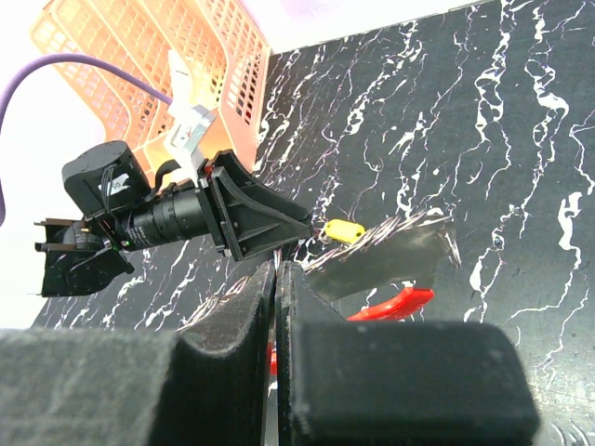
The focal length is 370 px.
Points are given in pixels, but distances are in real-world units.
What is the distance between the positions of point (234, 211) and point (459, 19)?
384mm

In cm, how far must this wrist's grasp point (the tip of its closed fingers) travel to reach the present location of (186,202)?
24.5

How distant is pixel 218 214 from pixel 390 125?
23.3 centimetres

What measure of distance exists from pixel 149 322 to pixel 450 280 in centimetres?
40.6

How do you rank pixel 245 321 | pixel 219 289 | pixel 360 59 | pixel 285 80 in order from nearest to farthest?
pixel 245 321, pixel 219 289, pixel 360 59, pixel 285 80

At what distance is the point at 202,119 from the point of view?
34.8cm

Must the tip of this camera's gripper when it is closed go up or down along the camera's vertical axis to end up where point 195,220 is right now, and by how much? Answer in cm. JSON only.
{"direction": "up", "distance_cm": 2.3}

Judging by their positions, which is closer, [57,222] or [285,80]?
[57,222]

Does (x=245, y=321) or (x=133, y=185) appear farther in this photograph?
(x=133, y=185)

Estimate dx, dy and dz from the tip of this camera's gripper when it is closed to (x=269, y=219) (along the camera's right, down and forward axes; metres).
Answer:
(-0.023, -0.024, 0.239)

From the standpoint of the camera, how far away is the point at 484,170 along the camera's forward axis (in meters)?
0.350

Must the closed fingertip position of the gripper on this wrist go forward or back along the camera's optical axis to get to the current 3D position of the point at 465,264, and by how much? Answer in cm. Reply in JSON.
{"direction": "forward", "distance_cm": 16.9}

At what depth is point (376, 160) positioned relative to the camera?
1.411 feet

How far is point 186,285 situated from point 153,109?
1.348ft

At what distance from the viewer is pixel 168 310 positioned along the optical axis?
0.504 meters

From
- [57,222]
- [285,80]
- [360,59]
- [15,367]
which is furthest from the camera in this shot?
[285,80]

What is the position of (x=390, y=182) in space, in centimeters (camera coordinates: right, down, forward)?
(10.2, -4.8, 40.3)

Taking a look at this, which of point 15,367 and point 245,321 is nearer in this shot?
point 15,367

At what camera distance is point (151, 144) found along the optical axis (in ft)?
1.908

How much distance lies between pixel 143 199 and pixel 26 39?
0.568 metres

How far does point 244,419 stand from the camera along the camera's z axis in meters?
0.067

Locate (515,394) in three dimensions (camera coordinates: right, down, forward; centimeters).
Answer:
(1.8, 1.4, 3.0)

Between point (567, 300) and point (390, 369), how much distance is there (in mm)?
305

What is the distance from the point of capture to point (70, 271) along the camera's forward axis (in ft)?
1.173

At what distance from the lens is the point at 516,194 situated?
0.323 meters

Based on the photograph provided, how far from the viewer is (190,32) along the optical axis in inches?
24.96

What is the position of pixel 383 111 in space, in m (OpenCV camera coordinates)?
(0.108, -0.146, 0.462)
